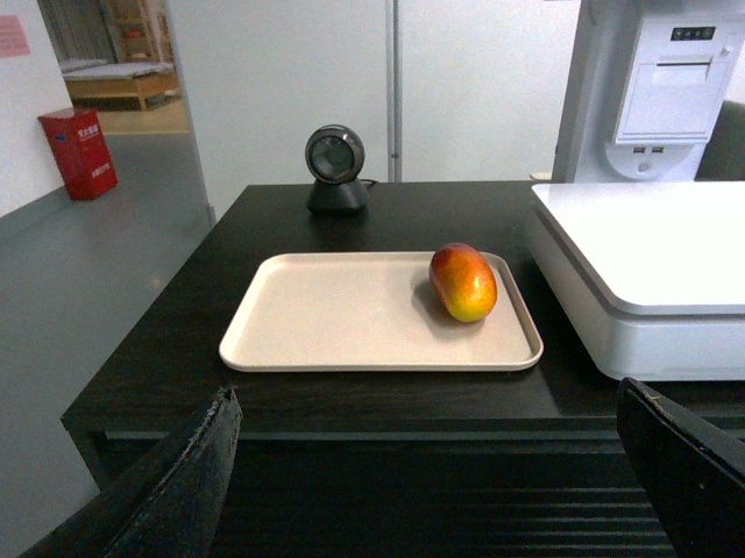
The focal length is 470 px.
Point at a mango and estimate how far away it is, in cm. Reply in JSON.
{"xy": [461, 278], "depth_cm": 45.8}
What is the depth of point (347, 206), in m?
0.733
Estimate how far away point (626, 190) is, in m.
0.558
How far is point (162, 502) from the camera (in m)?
0.072
